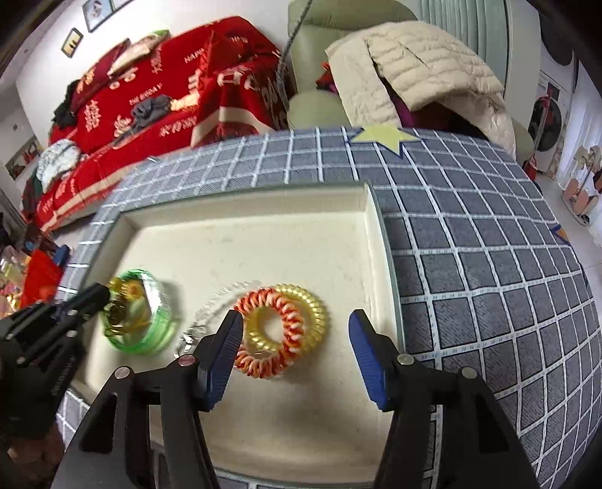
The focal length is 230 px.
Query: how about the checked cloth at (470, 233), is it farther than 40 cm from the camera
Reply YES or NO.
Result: NO
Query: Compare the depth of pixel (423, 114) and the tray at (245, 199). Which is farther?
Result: pixel (423, 114)
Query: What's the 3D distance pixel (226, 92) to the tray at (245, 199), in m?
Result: 0.693 m
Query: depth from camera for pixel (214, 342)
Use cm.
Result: 8.9 cm
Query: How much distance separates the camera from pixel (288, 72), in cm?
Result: 109.9 cm
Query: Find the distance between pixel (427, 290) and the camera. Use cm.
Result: 15.3 cm
